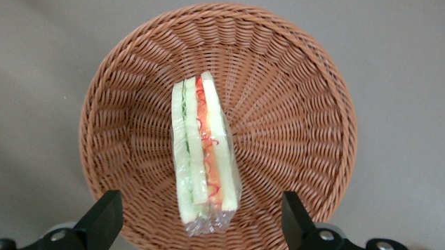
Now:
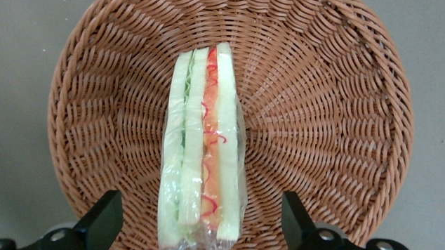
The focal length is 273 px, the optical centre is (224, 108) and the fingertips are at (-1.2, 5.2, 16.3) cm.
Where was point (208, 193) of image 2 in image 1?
[211, 180]
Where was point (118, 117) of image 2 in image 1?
[132, 141]
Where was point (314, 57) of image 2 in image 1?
[276, 71]
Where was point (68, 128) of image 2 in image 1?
[96, 155]
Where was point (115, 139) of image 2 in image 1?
[131, 159]
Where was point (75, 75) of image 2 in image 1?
[97, 113]
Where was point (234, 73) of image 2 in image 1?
[217, 93]
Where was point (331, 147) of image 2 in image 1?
[302, 138]
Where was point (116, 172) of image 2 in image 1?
[136, 185]
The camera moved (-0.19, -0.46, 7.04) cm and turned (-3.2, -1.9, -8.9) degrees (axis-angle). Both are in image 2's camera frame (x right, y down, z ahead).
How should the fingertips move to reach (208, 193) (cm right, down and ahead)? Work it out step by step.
Same point in image 1: (211, 180)
Lens distortion: small
Corrected for the turn = (211, 180) rotated by (3.2, 1.9, 8.9) degrees = (210, 162)
Disparity in y = 162 - 193 = -31 px
Pixels from centre = 162 - 108 = 54 px
Depth = (focal length * move down - pixels from centre * move ahead) / disparity = (273 * (-0.46) - 54 * 7.04) / (-31) = (-125.58 - 380.16) / (-31) = -505.74 / (-31) = 16.3 cm
Right of the camera = (x - centre x) * depth / focal length = (208 - 224) * 16.3 / 273 = -1.0 cm
Down from the camera = (y - centre y) * depth / focal length = (193 - 108) * 16.3 / 273 = 5.1 cm
From the fingertips = (right, down, depth) - fingertips = (-1.0, 5.1, 16.3) - (-1.2, 5.2, 16.3) = (0.2, -0.1, 0.0) cm
If I closed now, would that point be between the fingertips? yes
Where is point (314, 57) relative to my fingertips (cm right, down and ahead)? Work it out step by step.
Same point in image 1: (276, 71)
Lens distortion: small
Corrected for the turn = (276, 71) rotated by (3.2, 1.9, 8.9) degrees = (292, 64)
Disparity in x = 292 - 314 = -22 px
Pixels from centre = 292 - 224 = 68 px
Depth = (focal length * move right - pixels from centre * move ahead) / disparity = (273 * (-0.19) - 68 * 7.04) / (-22) = (-51.87 - 478.72) / (-22) = -530.59 / (-22) = 24.1 cm
Right of the camera = (x - centre x) * depth / focal length = (314 - 224) * 24.1 / 273 = 7.9 cm
Down from the camera = (y - centre y) * depth / focal length = (57 - 108) * 24.1 / 273 = -4.5 cm
From the fingertips = (right, down, depth) - fingertips = (7.9, -4.5, 24.1) - (-1.2, 5.2, 16.3) = (9.1, -9.7, 7.8) cm
If I closed now, would that point be between the fingertips? no
